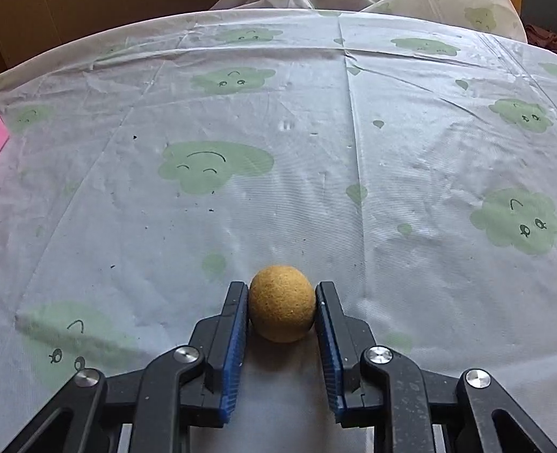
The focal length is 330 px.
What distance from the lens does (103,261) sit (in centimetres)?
14.7

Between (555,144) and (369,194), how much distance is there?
16.8 cm

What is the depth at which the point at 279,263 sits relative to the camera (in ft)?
0.462

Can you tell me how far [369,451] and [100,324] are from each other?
0.118m

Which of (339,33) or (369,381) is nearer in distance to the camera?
(369,381)

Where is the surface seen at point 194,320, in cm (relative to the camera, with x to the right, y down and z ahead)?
(-3.4, 3.8, 12.7)

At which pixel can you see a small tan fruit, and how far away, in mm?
(282, 303), 108 mm

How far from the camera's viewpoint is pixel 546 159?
168 millimetres

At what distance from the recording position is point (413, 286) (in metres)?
0.128

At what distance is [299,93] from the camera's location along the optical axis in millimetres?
222

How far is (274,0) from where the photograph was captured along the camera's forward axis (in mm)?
438

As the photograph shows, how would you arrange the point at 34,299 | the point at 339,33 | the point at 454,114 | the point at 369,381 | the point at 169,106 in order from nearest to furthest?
the point at 369,381
the point at 34,299
the point at 454,114
the point at 169,106
the point at 339,33

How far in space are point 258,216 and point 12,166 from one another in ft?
0.725

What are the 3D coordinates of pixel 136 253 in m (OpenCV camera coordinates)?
(-0.068, 0.014, 0.149)

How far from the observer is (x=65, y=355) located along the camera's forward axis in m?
0.116

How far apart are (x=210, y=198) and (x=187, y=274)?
4.5 cm

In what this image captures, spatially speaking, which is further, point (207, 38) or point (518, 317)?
point (207, 38)

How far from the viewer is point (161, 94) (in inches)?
9.39

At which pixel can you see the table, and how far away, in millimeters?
(390, 164), 173 millimeters
